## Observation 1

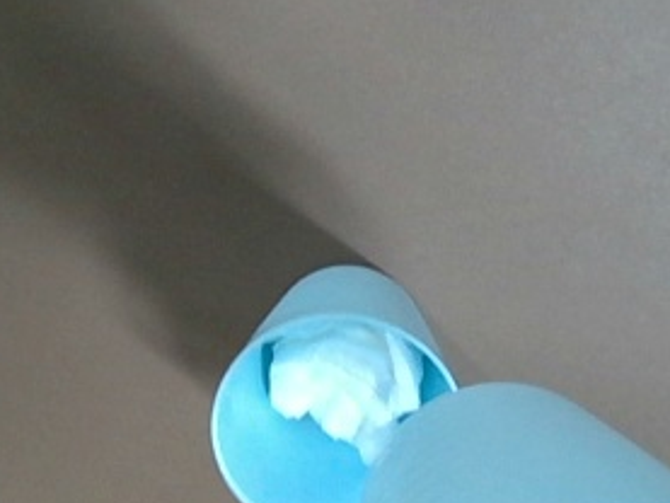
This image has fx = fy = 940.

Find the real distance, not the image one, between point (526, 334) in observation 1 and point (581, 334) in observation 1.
21 millimeters
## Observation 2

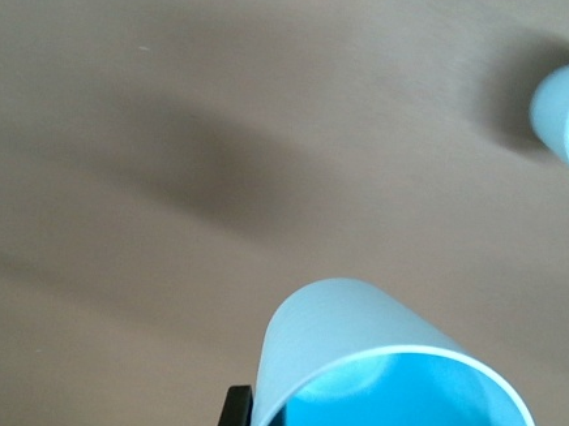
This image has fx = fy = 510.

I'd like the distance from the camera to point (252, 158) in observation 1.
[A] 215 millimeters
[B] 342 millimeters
[B] 342 millimeters
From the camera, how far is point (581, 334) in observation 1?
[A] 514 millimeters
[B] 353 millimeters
[B] 353 millimeters
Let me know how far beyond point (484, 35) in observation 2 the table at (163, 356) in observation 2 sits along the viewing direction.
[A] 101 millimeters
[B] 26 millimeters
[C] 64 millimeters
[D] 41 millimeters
[A] 101 millimeters
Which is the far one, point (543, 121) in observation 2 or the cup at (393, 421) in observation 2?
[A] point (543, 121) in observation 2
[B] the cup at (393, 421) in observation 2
[A] point (543, 121) in observation 2
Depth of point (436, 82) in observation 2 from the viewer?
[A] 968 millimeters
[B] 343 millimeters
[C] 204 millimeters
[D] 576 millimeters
[B] 343 millimeters
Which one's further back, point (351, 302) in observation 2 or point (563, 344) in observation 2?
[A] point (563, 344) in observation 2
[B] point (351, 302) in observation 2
[A] point (563, 344) in observation 2
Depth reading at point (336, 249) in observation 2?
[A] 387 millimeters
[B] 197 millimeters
[A] 387 millimeters
